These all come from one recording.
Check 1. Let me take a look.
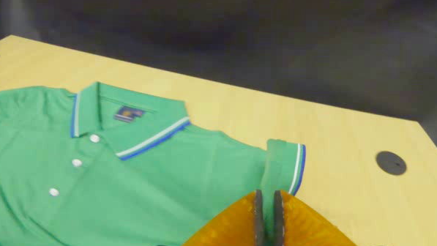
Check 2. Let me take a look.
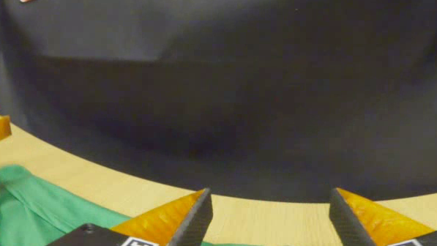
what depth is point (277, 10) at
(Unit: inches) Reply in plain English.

Maybe 8.7 inches.

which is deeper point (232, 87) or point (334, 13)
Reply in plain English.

Point (232, 87) is the more distant one.

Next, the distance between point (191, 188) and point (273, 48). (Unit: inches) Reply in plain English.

approx 9.9 inches

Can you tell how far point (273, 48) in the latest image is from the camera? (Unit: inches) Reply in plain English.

Estimated at 9.5 inches.

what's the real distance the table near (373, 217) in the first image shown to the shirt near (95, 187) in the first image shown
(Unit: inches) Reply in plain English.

Approximately 11.3 inches.

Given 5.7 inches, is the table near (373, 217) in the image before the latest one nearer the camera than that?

Nope.

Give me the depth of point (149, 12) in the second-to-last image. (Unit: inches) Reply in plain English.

Close to 15.4 inches.

